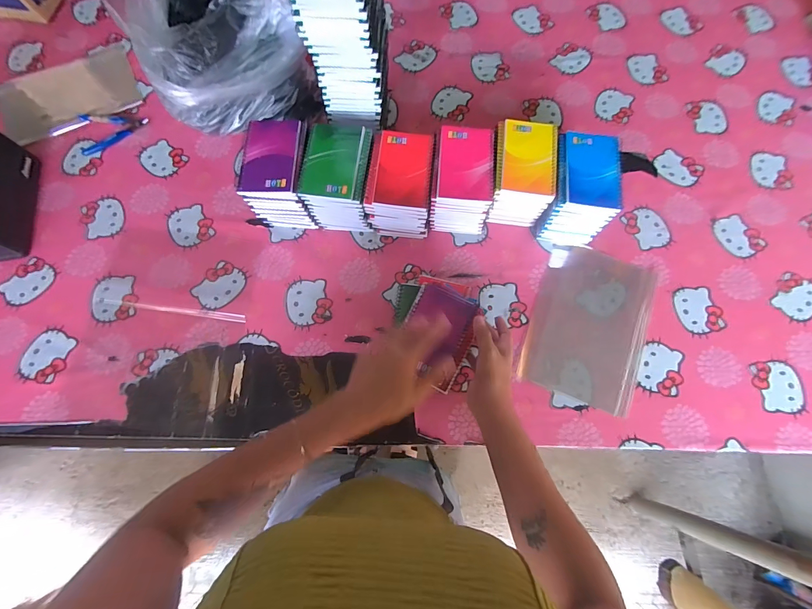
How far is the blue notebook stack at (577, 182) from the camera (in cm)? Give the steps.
Edges: (601, 135), (571, 245)
Physical span ≈ 18.7 cm
Apparent span = √((601 - 571)² + (245 - 135)²) = 114 px
Focal length ≈ 360 px
Depth = focal length × physical span / apparent span = 360 × 18.7 / 114 = 59.1 cm
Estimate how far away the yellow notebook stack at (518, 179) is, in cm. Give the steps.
Edges: (531, 122), (519, 226)
Physical span ≈ 17.4 cm
Apparent span = √((531 - 519)² + (226 - 122)²) = 105 px
Depth = focal length × physical span / apparent span = 360 × 17.4 / 105 = 59.7 cm
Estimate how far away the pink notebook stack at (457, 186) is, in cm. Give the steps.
Edges: (468, 127), (458, 233)
Physical span ≈ 17.7 cm
Apparent span = √((468 - 458)² + (233 - 127)²) = 106 px
Depth = focal length × physical span / apparent span = 360 × 17.7 / 106 = 60.1 cm
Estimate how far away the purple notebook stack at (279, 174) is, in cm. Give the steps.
Edges: (276, 120), (276, 226)
Physical span ≈ 17.4 cm
Apparent span = 226 - 120 = 106 px
Depth = focal length × physical span / apparent span = 360 × 17.4 / 106 = 59.1 cm
